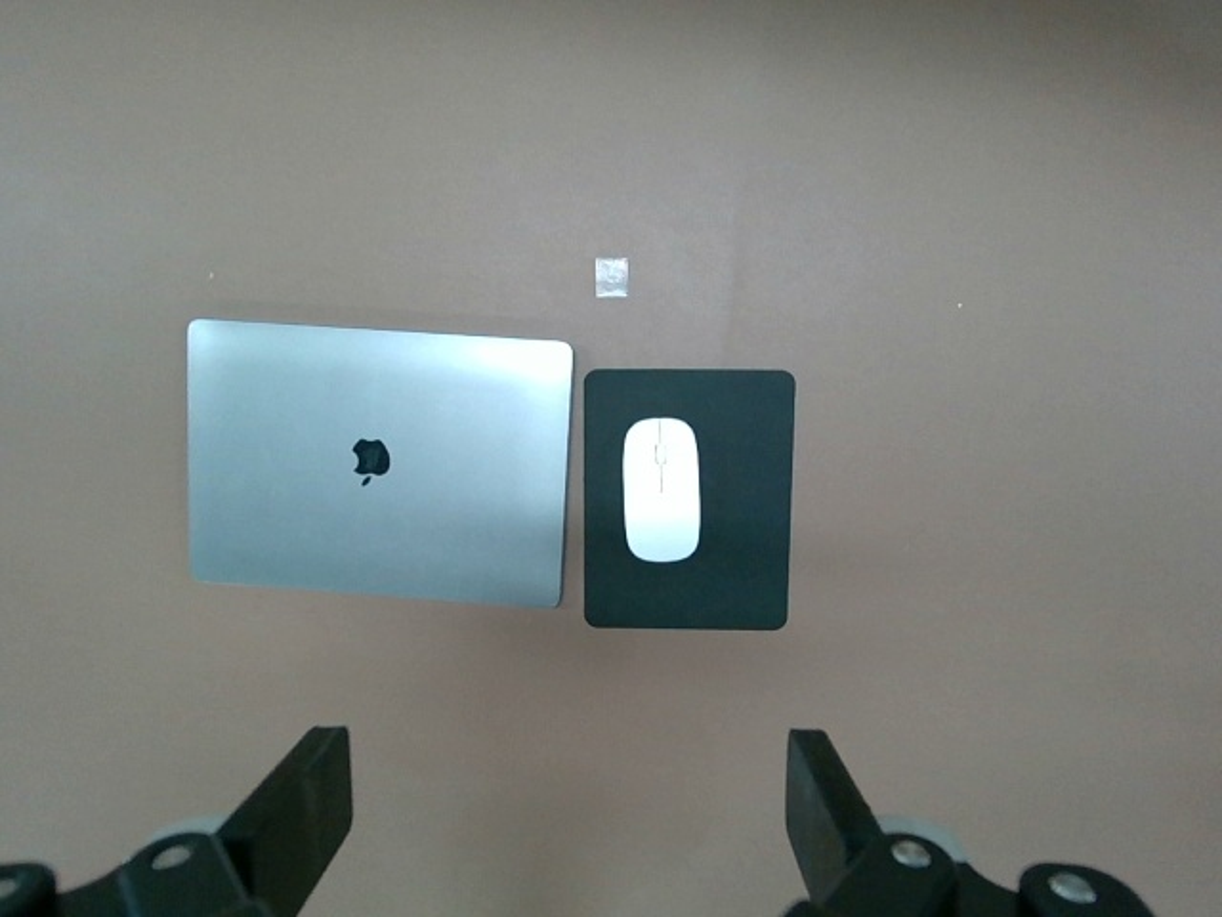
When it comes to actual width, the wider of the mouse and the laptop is the laptop.
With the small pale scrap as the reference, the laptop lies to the left in the picture.
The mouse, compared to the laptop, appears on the right side in the image.
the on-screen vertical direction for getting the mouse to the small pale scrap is up
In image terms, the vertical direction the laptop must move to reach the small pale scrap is up.
